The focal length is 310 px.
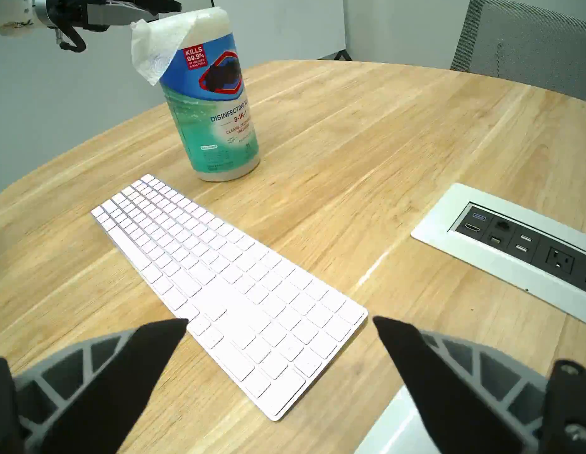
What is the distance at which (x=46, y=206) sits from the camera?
1.599ft

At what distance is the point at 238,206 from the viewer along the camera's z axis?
401mm

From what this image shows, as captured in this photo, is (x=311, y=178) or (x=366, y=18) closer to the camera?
(x=311, y=178)

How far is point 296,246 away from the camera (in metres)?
0.33

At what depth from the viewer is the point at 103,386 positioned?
0.216 ft

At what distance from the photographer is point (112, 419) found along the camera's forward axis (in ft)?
0.22

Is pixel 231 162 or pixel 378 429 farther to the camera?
pixel 231 162

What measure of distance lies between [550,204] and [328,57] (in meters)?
2.58

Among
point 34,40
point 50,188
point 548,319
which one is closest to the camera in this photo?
point 548,319

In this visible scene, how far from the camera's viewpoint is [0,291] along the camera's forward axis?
1.112ft

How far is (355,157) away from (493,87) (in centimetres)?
42.0

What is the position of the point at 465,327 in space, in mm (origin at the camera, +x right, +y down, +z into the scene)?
(143, 81, 238)

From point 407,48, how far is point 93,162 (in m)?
2.56

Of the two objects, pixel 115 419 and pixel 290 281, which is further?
pixel 290 281

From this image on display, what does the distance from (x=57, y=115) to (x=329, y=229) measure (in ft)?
6.33

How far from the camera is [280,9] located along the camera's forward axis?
1991 mm

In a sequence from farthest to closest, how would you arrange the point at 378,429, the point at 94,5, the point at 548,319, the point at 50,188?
1. the point at 50,188
2. the point at 94,5
3. the point at 548,319
4. the point at 378,429

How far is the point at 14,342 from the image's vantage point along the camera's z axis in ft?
0.91

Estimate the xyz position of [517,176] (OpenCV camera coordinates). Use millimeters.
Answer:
(294, -68, 376)

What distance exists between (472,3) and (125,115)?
6.135ft

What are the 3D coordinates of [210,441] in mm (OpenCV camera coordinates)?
(-58, 153, 196)

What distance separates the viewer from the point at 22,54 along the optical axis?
127.5 centimetres

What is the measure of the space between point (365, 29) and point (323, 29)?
41.0cm
